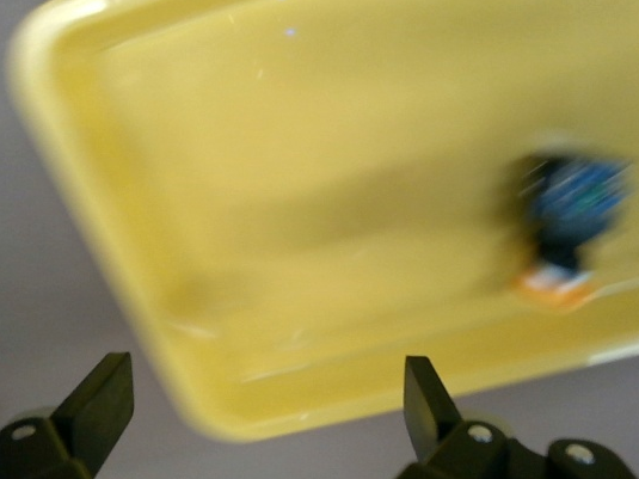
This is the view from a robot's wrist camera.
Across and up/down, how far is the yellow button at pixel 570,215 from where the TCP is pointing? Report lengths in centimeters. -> 14.4 cm right and 4.3 cm up
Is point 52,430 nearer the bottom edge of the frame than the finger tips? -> yes
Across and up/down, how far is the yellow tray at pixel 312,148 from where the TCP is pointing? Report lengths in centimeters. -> 1.6 cm right and 7.6 cm up
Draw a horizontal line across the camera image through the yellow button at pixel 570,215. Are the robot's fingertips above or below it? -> below
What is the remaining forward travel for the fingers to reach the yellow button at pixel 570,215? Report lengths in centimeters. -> 6.9 cm
